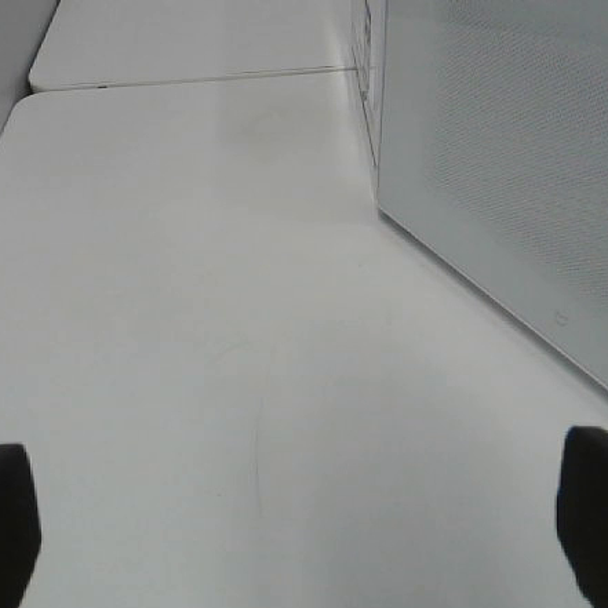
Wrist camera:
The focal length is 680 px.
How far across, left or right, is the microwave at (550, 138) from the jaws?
13.7 cm right
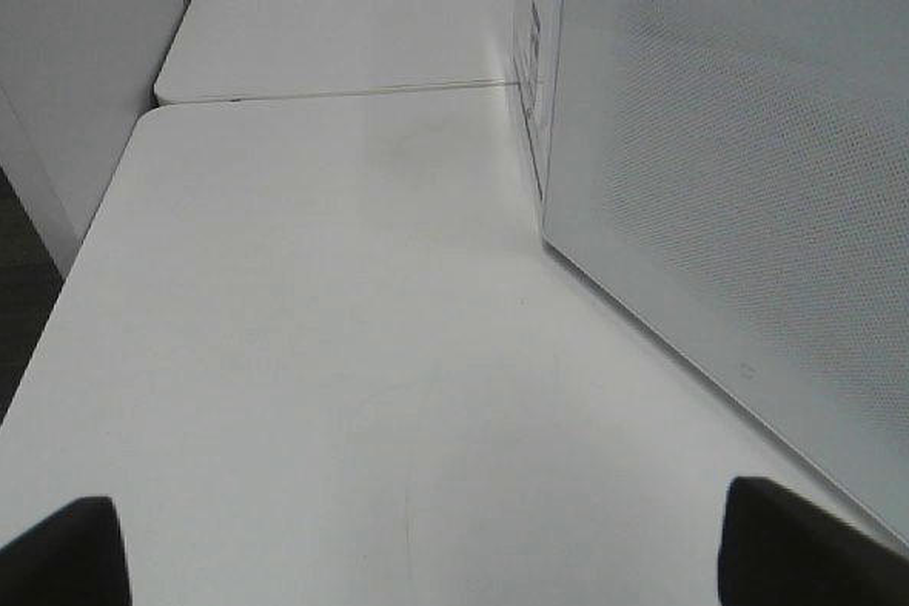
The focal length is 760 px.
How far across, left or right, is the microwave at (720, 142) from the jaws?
15.2 cm right
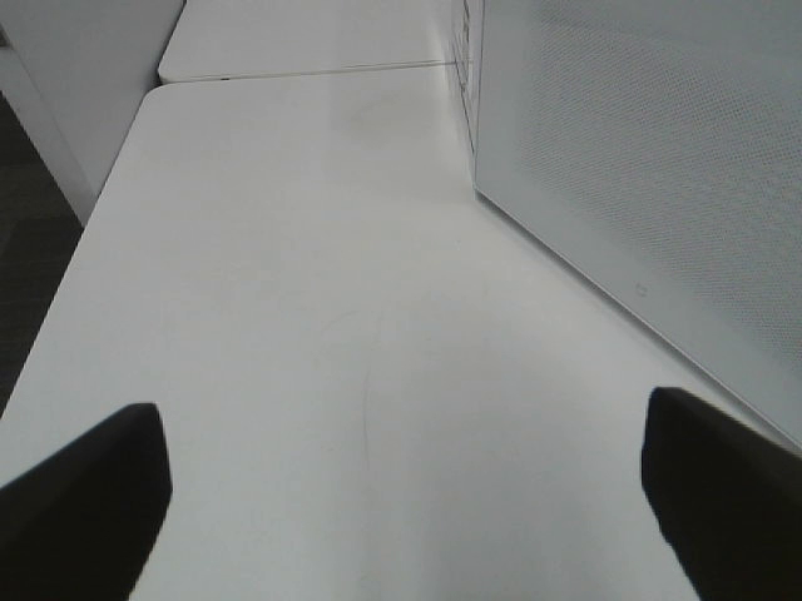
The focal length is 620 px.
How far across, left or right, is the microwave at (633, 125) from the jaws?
13.5 cm right
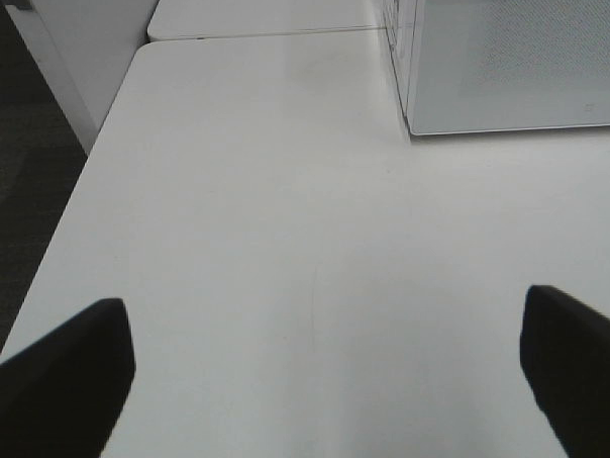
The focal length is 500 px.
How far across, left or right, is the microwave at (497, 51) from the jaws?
17.1 cm right
